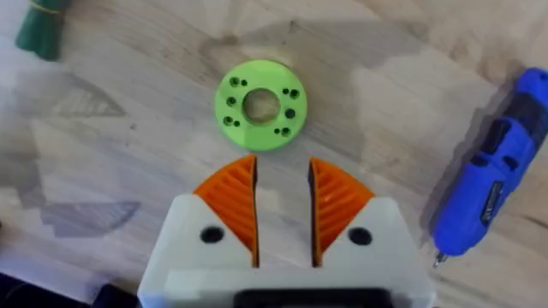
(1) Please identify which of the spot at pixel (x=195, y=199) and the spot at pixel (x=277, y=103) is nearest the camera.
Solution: The spot at pixel (x=195, y=199).
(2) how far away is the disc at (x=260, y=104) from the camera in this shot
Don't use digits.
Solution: Thirty-one centimetres.
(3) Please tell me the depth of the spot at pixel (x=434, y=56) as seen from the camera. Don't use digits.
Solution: Thirty-one centimetres.
